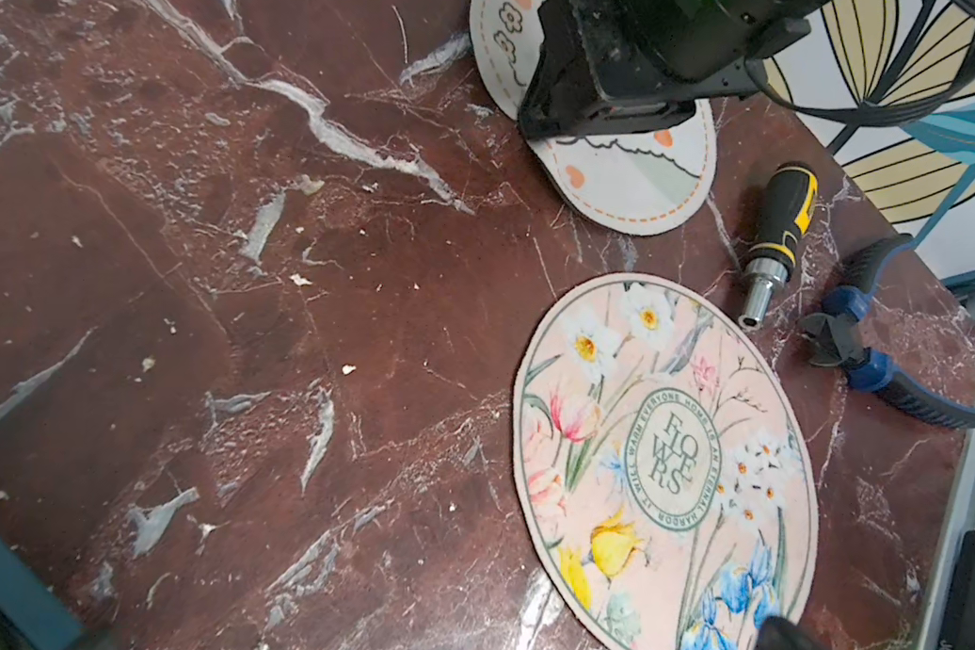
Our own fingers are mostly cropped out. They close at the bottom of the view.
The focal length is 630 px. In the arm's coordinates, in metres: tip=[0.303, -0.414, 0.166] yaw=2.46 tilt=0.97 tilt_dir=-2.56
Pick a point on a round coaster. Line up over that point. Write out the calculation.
Round coaster: pixel (661, 460)
Spot straight below the gripper: (264, 618)
Offset right in the image ~ 0.179 m
Offset up in the image ~ 0.062 m
Image right, in the arm's axes = (cos(yaw), sin(yaw)) = (cos(2.46), sin(2.46)) = (-0.777, 0.630)
Image up, in the arm's axes = (-sin(yaw), cos(yaw)) = (-0.630, -0.777)
Move = offset right * image right + offset up * image up = 0.179 * (-0.777, 0.630) + 0.062 * (-0.630, -0.777) = (-0.178, 0.065) m
Target = tip + move = (0.303, -0.414) + (-0.178, 0.065) = (0.125, -0.349) m
Length of the move = sqrt((-0.178)**2 + 0.065**2) = 0.189 m
Lined up to begin with (within 0.02 m)? 0.189 >= 0.02, so no
